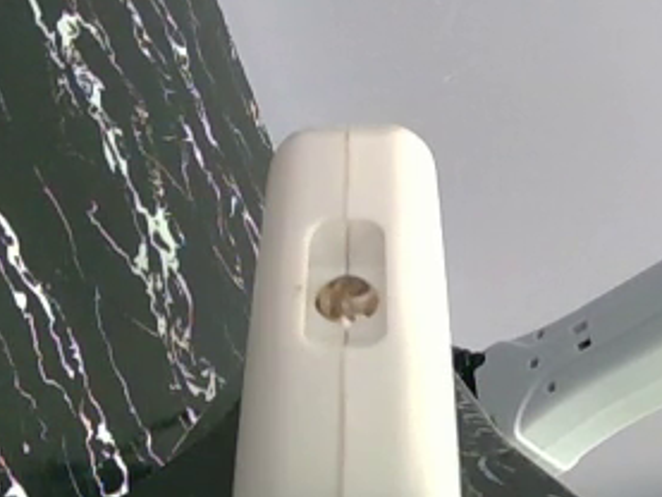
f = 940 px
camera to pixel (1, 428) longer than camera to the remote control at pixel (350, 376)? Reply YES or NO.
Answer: YES
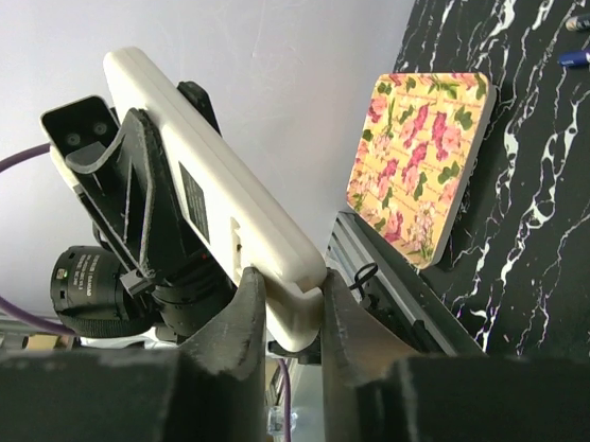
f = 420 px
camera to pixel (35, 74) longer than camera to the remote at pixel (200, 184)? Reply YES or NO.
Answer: YES
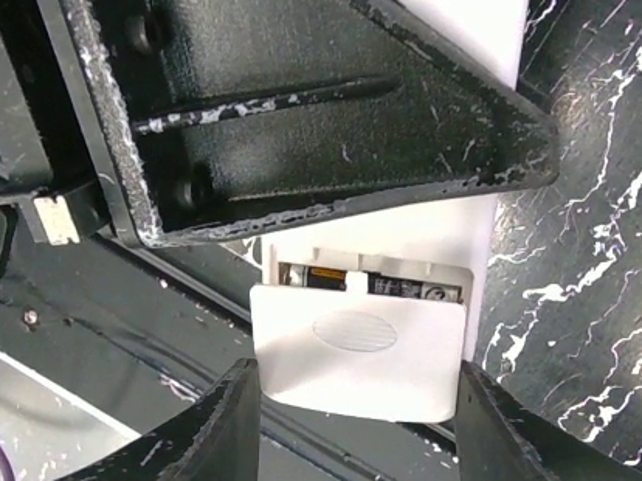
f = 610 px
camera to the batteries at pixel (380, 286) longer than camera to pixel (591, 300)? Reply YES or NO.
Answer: NO
